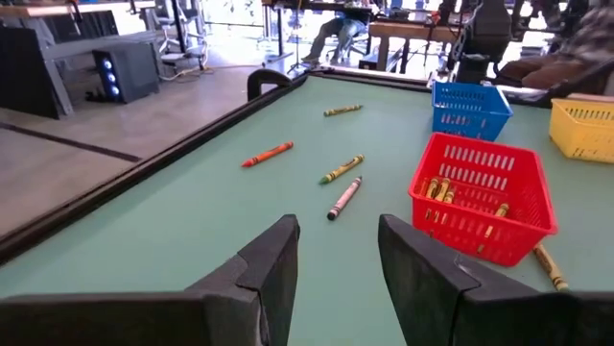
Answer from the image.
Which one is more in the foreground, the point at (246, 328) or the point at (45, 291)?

The point at (246, 328), by the look of it.

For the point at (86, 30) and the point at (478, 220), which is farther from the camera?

The point at (86, 30) is the farther one.

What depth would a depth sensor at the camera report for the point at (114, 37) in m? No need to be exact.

I'd say 3.0 m.

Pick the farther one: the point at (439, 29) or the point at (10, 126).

It would be the point at (10, 126).

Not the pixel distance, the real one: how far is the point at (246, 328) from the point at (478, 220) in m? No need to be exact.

My estimate is 0.3 m.

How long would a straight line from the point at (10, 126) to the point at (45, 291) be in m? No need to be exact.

My estimate is 3.2 m.

